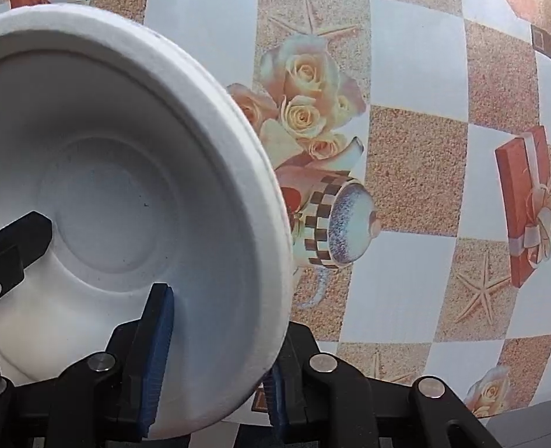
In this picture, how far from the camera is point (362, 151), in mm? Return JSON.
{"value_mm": 197}

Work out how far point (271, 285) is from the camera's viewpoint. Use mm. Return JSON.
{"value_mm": 85}

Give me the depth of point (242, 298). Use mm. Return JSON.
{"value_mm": 94}

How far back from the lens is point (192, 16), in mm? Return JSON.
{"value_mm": 178}

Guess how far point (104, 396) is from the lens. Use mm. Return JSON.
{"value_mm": 66}

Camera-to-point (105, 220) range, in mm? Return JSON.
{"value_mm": 120}

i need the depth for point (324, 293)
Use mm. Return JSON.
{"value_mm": 205}

